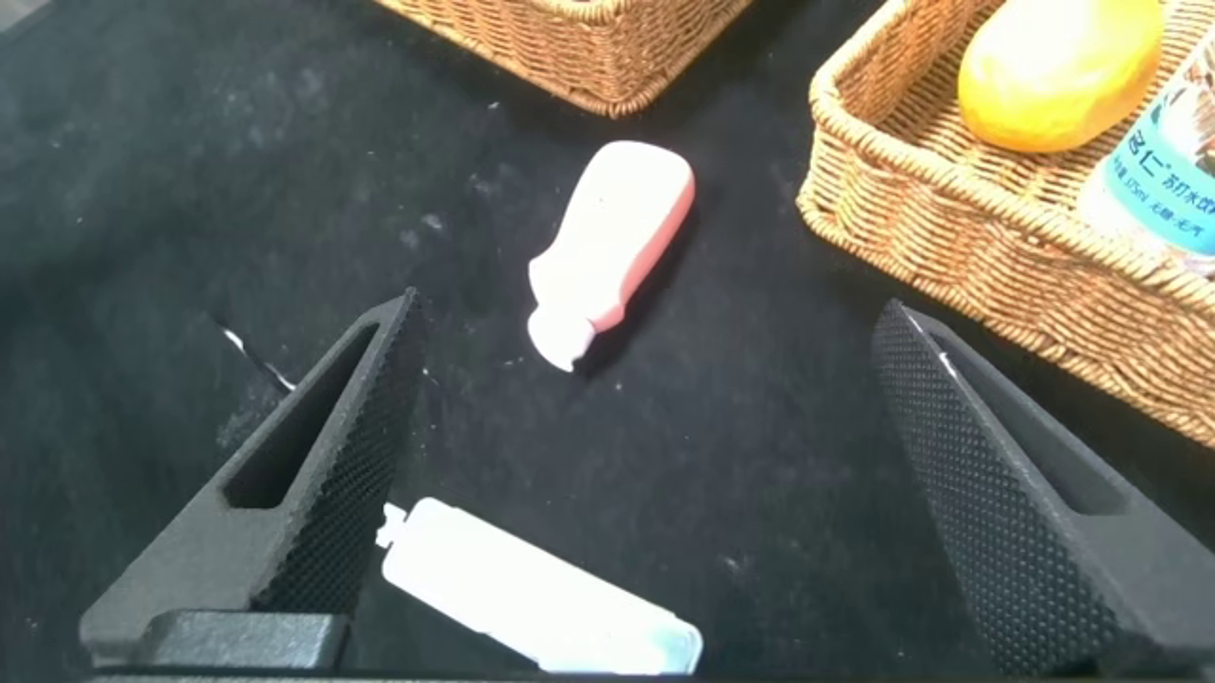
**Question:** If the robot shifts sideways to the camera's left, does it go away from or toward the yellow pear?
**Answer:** Away from.

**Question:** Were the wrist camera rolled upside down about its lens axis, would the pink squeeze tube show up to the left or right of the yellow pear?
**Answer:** Right.

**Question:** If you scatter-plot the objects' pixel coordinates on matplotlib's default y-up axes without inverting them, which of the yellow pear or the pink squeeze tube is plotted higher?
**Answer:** The pink squeeze tube.

